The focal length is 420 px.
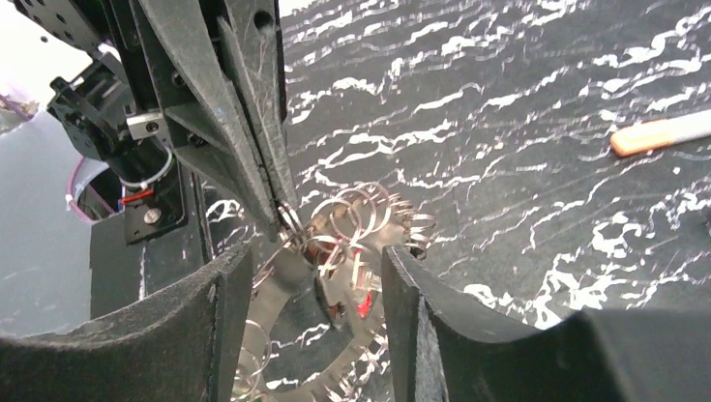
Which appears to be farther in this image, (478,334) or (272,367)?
(272,367)

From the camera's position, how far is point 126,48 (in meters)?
0.17

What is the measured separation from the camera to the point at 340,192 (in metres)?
0.43

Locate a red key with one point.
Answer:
(364,304)

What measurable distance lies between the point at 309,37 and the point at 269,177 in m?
0.53

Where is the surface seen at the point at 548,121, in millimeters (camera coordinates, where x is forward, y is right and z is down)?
(433, 196, -81)

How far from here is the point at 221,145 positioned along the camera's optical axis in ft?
0.54

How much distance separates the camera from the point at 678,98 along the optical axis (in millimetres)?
420

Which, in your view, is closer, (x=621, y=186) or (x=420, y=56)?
(x=621, y=186)

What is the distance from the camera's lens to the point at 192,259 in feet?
1.36

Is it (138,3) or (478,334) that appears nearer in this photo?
(478,334)

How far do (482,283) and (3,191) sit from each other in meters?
0.62

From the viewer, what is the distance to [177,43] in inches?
5.74

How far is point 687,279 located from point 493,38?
35.1cm

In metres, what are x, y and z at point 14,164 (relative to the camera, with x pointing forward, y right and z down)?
(0.578, -0.491, -0.052)

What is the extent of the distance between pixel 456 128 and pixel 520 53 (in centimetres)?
14.5

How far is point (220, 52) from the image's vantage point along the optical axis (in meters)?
0.16

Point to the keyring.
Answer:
(285, 286)

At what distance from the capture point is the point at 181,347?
7.4 cm
